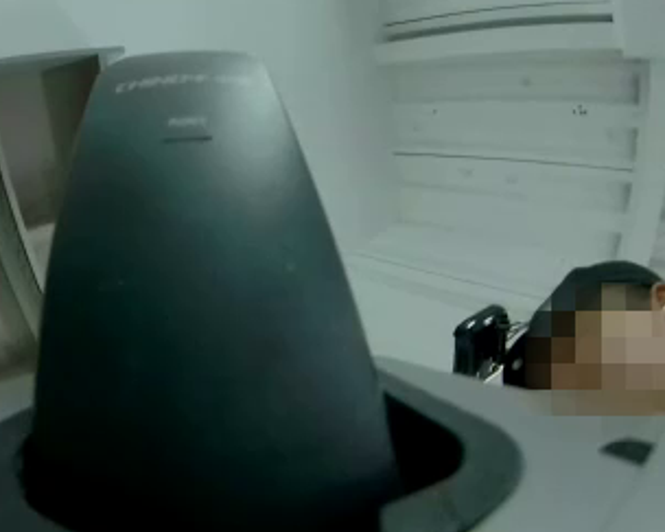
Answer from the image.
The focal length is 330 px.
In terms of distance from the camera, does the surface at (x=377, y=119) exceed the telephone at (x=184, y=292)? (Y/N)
Y

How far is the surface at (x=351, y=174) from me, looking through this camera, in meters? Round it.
Somewhere near 1.48 meters.

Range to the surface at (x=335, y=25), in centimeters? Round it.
115 centimeters, roughly.

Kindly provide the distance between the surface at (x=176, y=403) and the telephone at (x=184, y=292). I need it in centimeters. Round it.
About 3 centimeters, straight-line.

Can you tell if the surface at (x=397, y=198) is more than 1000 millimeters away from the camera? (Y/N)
Y

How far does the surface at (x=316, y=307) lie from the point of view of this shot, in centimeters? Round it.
About 9 centimeters.

